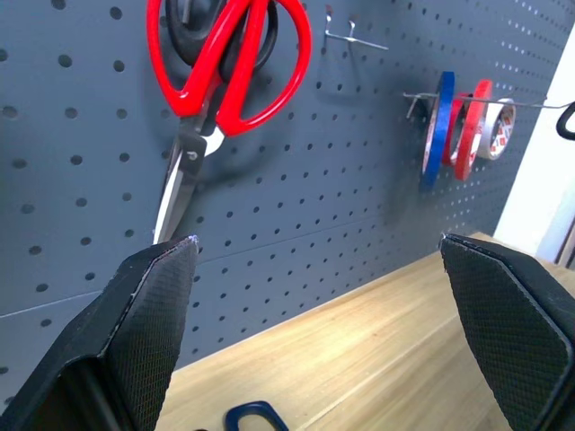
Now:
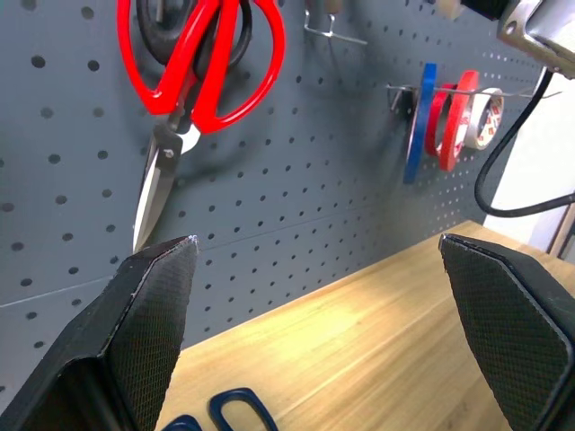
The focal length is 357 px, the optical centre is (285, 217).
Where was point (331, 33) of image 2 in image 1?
[352, 39]
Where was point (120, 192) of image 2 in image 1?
[140, 196]
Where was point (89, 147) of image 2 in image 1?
[111, 149]
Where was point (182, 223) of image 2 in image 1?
[200, 228]
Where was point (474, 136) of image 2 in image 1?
[487, 146]
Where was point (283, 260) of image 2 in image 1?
[298, 269]
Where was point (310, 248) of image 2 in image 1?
[325, 257]
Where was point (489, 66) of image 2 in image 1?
[501, 77]
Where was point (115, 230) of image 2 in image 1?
[133, 235]
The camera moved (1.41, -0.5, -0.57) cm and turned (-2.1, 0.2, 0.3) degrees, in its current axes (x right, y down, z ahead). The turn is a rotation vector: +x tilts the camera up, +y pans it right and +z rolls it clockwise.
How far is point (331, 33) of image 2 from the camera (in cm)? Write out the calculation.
In image 1: (352, 39)
Lens distortion: small
Corrected for the turn = (352, 39) rotated by (2.1, -0.2, -0.3) degrees = (351, 22)
Shift in x = 351 - 331 = 20 px
Pixels from centre = 351 - 285 = 66 px
Depth = (focal length × move right - pixels from centre × move ahead) / shift = (357 × 1.41 - 66 × (-0.57)) / 20 = (503.37 - (-37.62)) / 20 = 540.99 / 20 = 27.0 cm
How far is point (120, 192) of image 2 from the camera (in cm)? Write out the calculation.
In image 1: (140, 196)
Lens distortion: small
Corrected for the turn = (140, 196) rotated by (2.1, -0.2, -0.3) degrees = (138, 184)
Shift in x = 138 - 120 = 18 px
Pixels from centre = 138 - 285 = -147 px
Depth = (focal length × move right - pixels from centre × move ahead) / shift = (357 × 1.41 - (-147) × (-0.57)) / 18 = (503.37 - 83.79) / 18 = 419.58 / 18 = 23.3 cm
